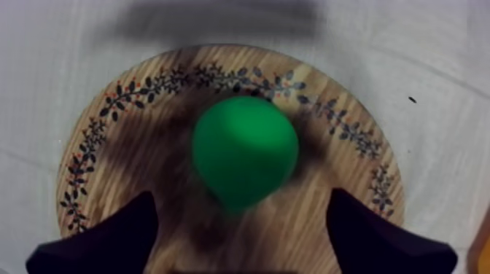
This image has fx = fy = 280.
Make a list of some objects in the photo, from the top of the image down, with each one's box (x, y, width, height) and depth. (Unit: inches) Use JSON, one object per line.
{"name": "round wooden board", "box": [57, 45, 347, 229], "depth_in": 7.9}
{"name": "green ball", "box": [192, 97, 107, 115], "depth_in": 5.9}

